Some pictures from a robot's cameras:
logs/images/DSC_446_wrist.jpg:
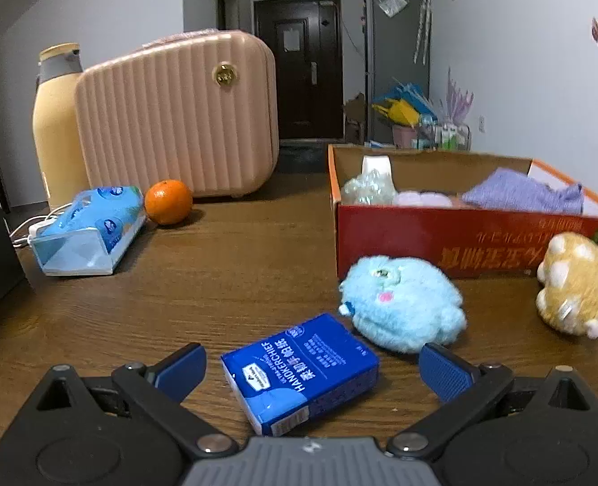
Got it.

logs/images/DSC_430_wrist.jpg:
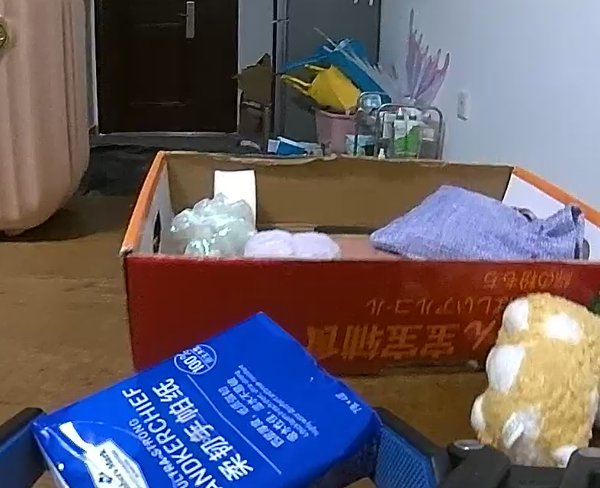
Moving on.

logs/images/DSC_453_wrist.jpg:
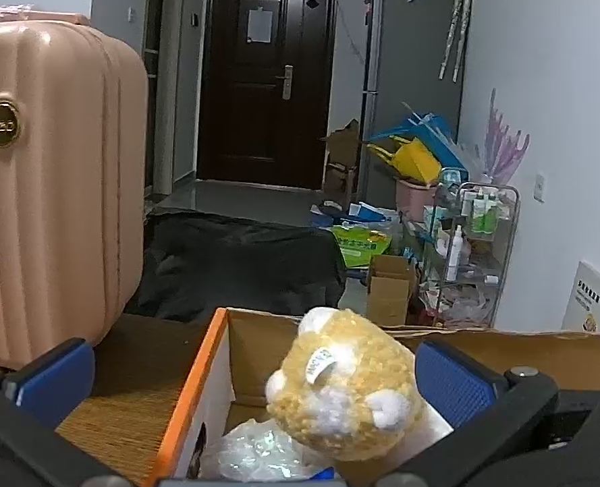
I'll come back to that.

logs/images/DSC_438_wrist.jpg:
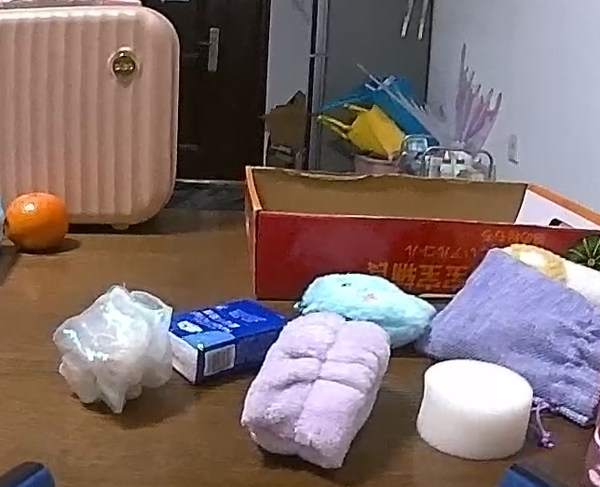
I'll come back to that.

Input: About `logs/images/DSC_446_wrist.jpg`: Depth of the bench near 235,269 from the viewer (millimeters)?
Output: The depth is 314 mm.
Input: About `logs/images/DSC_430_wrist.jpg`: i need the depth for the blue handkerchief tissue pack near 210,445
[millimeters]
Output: Looks like 122 mm.
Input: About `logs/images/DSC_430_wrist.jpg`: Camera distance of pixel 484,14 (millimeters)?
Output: 1650 mm from the camera.
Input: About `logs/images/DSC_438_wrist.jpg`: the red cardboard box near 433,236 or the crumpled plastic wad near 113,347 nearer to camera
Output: The crumpled plastic wad is closer to the camera.
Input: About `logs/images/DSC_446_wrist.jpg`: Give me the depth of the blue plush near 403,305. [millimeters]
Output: That's 197 mm.
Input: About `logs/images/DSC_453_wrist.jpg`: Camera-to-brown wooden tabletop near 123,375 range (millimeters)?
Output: About 340 mm from the camera.
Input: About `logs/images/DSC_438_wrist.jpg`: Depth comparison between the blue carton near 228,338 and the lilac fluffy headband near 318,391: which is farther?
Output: It's the blue carton.
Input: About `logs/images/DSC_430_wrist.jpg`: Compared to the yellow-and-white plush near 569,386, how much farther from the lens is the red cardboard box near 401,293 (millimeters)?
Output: 62 mm more distance.
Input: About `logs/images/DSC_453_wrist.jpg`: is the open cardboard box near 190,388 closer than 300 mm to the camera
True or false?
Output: true
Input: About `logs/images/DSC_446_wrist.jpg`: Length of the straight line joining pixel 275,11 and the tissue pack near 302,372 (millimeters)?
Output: About 4974 mm, straight-line.
